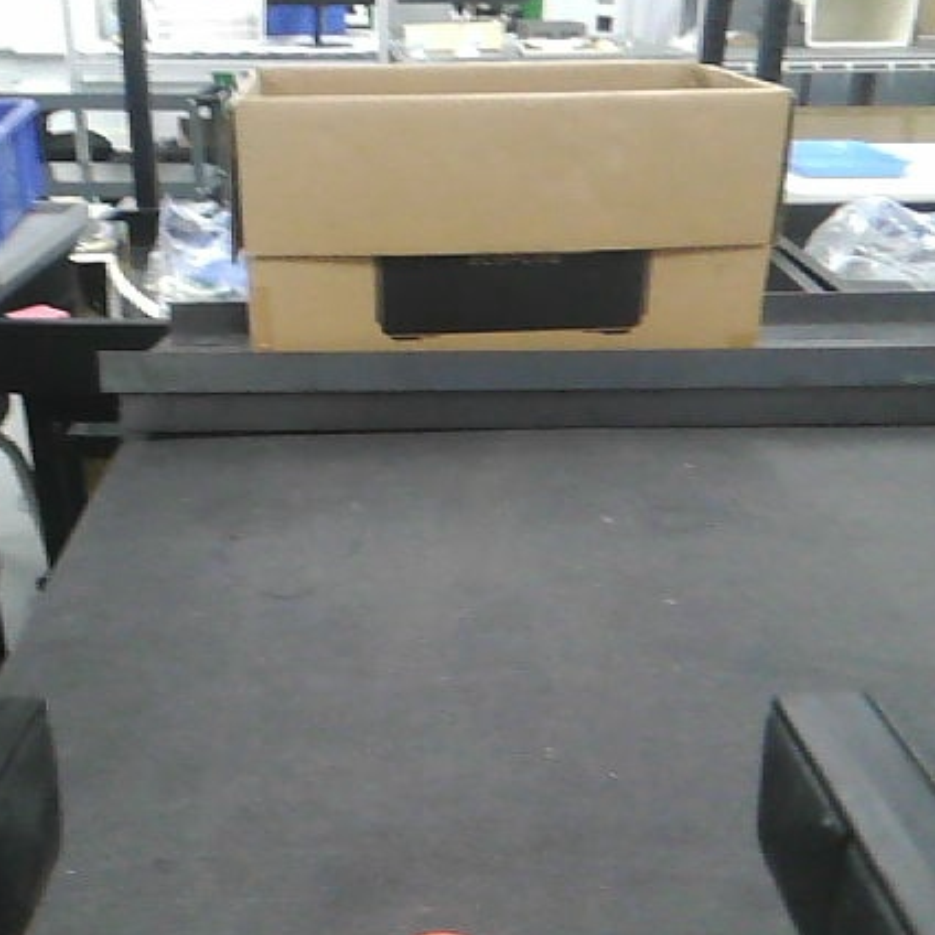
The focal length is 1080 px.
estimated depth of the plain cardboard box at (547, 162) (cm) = 87.3
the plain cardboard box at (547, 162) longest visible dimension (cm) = 44.3
